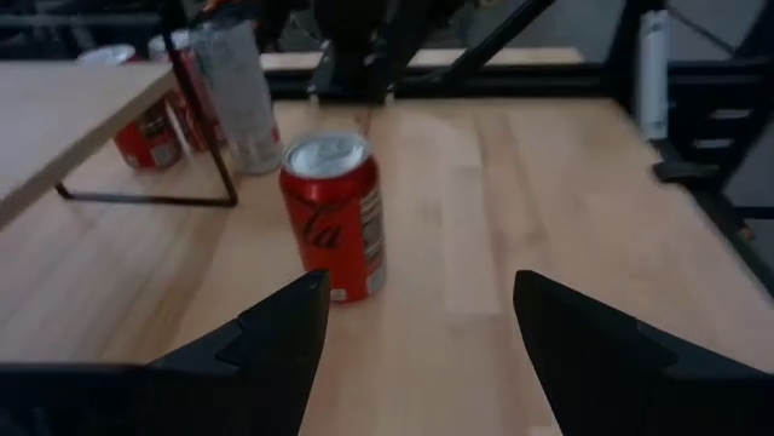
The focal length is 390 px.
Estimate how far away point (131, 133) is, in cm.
41.3
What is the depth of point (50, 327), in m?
0.301
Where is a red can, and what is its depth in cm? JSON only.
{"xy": [329, 175], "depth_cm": 22.7}
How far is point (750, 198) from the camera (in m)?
1.641
